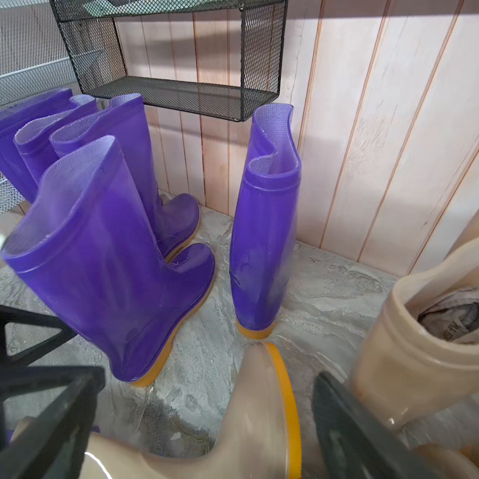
**how far in front of the tool tip is the treaded orange sole near (249,333), along the approach
(in meters) Leave out the unit.**
0.230

**what's the side-to-side gap from the fingers to the purple boot near (81,250)
(in meters) Leave out the unit. Count right as positive.**
-0.097

**What side-to-side motion aligns the claw with the treaded orange sole near (249,333)? (in meters) Leave out the unit. Positive means right.**
0.061

**how far ahead along the gripper direction is the purple boot near (81,250)
(in meters) Leave out the unit.**
0.117

